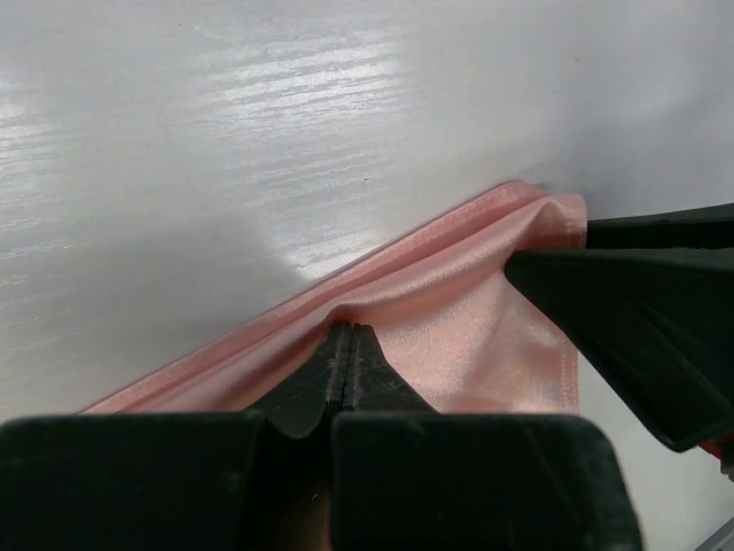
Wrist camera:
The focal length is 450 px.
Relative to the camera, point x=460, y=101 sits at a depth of 143 millimetres.
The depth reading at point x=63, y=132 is 98 millimetres.
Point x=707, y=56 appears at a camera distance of 196 millimetres.
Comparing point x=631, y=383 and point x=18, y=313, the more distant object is point x=631, y=383.
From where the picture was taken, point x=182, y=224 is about 116 millimetres away.
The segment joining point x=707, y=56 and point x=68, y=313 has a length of 262 millimetres.
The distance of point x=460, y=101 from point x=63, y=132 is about 110 millimetres.
